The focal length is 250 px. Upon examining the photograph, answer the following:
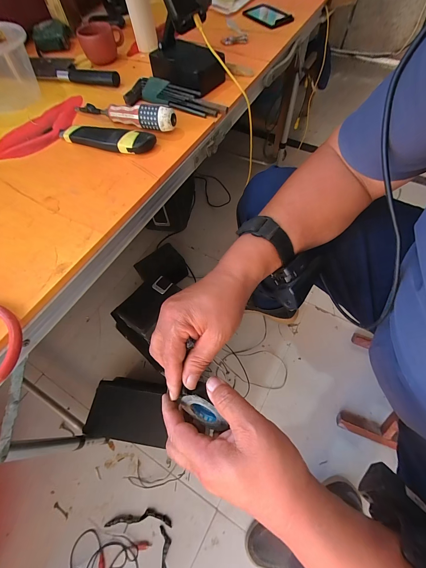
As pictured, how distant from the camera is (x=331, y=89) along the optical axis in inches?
48.28

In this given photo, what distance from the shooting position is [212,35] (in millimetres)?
484

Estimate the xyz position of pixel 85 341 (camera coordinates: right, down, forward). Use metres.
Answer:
(-0.394, 0.177, 0.763)

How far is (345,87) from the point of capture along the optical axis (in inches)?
50.03

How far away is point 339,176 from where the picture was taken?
0.870ft

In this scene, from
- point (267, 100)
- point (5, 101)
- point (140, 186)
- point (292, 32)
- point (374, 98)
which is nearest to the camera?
point (374, 98)

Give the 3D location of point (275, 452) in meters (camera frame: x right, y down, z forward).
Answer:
(0.049, 0.131, 0.192)

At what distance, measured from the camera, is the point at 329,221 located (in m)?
0.286

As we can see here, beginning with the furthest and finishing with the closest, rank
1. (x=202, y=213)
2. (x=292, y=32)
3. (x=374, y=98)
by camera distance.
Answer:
(x=202, y=213) → (x=292, y=32) → (x=374, y=98)

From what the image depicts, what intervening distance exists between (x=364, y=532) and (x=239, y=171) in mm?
1203

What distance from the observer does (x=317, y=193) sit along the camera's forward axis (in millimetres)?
269

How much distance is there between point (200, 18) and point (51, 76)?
296 mm

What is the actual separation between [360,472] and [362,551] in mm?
576

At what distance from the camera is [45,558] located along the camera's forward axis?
540mm

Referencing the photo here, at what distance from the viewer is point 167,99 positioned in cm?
41.7

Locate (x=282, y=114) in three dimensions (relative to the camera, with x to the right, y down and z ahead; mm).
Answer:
(230, -560, 817)

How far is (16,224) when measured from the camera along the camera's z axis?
1.000 ft

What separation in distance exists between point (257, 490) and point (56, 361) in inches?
29.77

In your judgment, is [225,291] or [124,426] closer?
[225,291]

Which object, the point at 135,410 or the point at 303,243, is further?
the point at 135,410

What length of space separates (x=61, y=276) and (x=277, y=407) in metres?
0.628

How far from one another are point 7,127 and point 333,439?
95.4 centimetres
